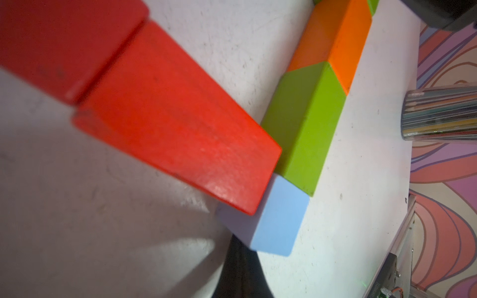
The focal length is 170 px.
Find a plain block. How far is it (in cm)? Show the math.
Location: (267, 231)
Opposite edges: (244, 243), (288, 181)
Span in pixels = √((288 − 244)² + (243 − 181)²) = 76 px
True span ≈ 3.0 cm
Distance from the camera = focal length × true span ÷ span in pixels = 170 × 3.0 ÷ 76 = 6.7 cm
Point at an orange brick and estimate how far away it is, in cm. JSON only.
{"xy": [335, 34], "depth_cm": 8.9}
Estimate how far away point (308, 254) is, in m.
0.145
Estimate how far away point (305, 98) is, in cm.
8.3
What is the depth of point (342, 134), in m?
0.159
